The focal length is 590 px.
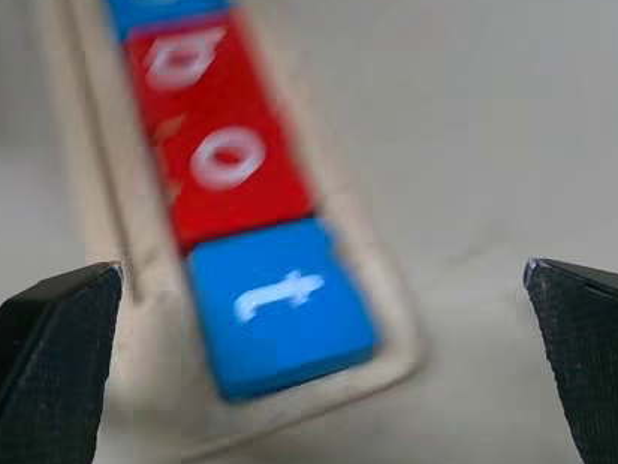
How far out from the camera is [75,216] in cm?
13.3

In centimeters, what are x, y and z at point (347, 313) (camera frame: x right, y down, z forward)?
(0.8, 1.6, 11.9)

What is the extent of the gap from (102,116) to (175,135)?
0.082ft

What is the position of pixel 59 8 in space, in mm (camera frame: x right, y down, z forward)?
(-71, -63, 161)

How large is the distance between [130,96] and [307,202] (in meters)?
0.056

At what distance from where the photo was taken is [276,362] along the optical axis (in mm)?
113

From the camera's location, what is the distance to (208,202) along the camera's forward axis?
0.415ft

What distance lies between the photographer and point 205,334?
0.116 m

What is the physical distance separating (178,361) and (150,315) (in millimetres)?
12

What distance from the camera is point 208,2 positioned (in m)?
0.152

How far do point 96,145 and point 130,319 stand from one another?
0.046 metres

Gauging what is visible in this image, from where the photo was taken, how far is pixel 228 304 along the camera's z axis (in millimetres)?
117

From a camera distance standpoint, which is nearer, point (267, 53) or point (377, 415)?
point (377, 415)

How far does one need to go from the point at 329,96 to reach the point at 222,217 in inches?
1.92

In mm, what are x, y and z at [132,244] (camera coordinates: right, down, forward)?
(-39, 3, 129)

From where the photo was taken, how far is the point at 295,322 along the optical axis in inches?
4.60

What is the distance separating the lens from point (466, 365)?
12.2 centimetres

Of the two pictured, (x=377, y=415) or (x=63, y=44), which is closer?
(x=377, y=415)

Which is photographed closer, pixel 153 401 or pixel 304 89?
pixel 153 401

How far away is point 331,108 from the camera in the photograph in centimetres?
15.1

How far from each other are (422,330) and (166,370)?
5.3 centimetres
